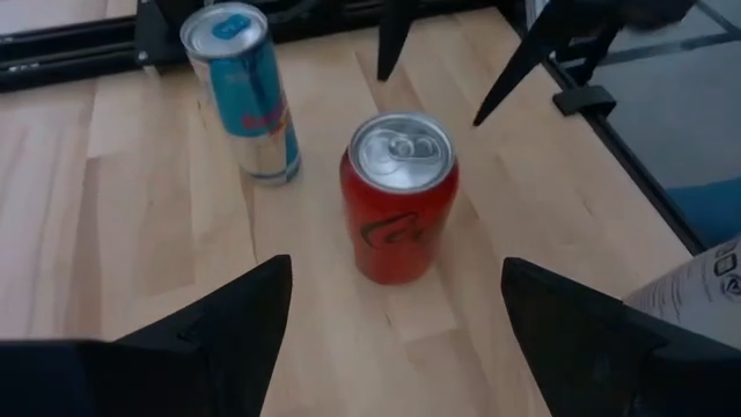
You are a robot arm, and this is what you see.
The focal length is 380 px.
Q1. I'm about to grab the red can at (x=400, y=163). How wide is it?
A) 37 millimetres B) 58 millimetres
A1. B) 58 millimetres

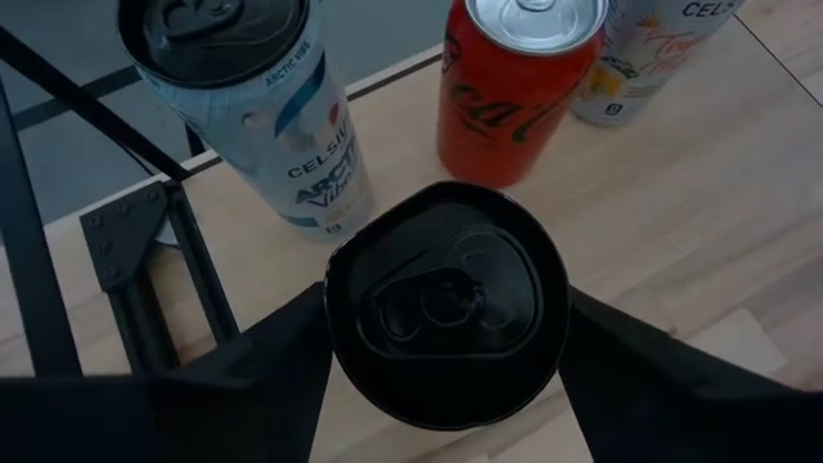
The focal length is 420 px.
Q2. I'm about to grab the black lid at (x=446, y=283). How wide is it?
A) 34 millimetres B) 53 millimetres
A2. B) 53 millimetres

